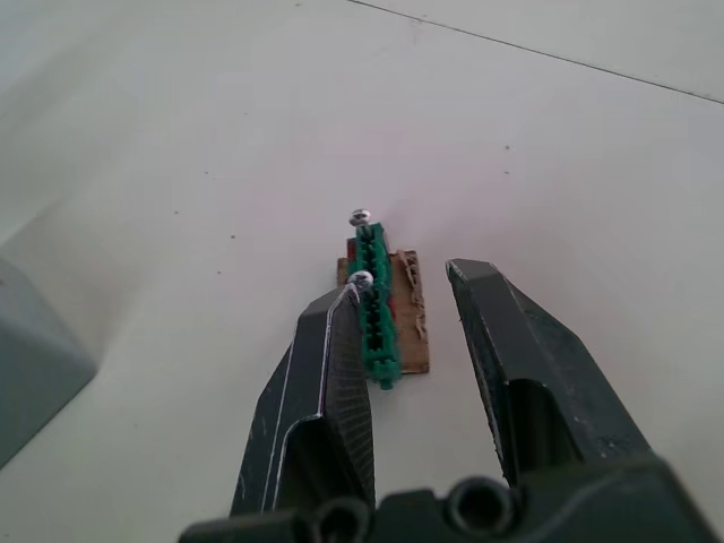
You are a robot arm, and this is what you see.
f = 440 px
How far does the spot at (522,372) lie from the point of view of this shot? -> The spot at (522,372) sits about 6.2 centimetres away.
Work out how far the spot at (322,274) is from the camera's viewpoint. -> Roughly 13.4 centimetres.
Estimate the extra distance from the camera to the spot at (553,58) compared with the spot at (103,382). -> Depth difference is 5.5 centimetres.
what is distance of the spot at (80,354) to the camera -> Roughly 13.0 centimetres.
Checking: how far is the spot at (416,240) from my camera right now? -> Somewhere near 13.7 centimetres.
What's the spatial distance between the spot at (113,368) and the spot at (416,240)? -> That's roughly 9.7 centimetres.
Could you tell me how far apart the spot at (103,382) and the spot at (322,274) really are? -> Around 6.9 centimetres, point to point.
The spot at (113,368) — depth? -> Around 12.5 centimetres.
